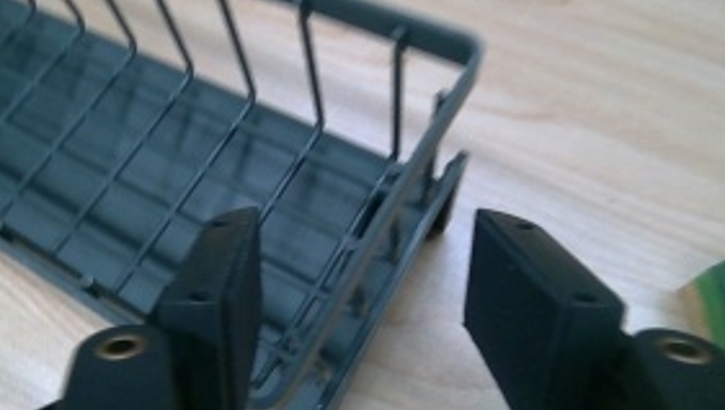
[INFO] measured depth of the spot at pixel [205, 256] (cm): 9.0
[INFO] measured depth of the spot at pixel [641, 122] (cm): 23.5
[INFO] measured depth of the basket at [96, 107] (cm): 23.3
